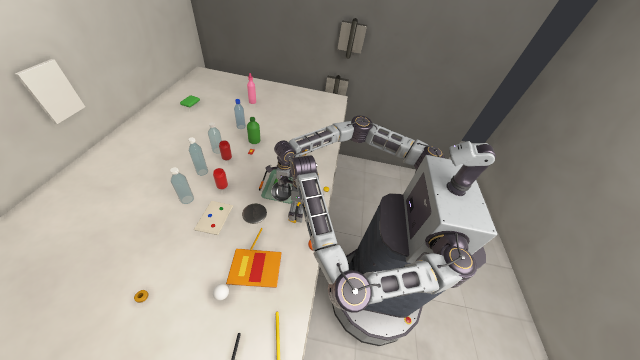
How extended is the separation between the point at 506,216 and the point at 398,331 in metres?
1.678

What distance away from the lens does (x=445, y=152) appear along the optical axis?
8.642 ft

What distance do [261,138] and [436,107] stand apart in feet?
5.523

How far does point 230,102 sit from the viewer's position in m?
1.914

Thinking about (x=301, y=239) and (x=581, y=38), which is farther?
(x=581, y=38)

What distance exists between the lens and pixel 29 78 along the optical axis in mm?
1057

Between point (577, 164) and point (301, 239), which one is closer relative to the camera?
point (301, 239)

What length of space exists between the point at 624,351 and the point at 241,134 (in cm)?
254.6

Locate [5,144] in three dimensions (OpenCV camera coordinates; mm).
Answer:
(-1357, -153, 1042)

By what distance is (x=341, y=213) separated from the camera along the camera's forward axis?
90.75 inches

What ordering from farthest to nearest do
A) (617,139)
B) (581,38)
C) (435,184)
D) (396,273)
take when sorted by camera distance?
(581,38) > (617,139) > (435,184) > (396,273)

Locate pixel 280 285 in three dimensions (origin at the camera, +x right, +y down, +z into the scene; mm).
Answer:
(-168, 448, 1026)

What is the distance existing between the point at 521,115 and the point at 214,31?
3017 mm

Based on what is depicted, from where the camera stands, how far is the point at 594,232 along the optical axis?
156.5cm

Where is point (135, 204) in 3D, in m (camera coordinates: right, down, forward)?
(-0.917, 0.122, 1.200)

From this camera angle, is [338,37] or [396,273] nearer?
[396,273]

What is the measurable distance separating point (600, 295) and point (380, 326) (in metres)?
1.350

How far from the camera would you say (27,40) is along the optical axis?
1.044 m

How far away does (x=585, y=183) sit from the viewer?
1.680 meters

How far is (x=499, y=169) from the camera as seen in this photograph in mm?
2547

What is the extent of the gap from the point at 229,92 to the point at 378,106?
138.1 cm

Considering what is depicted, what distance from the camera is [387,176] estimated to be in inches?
107.53

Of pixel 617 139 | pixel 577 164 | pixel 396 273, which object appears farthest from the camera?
pixel 577 164
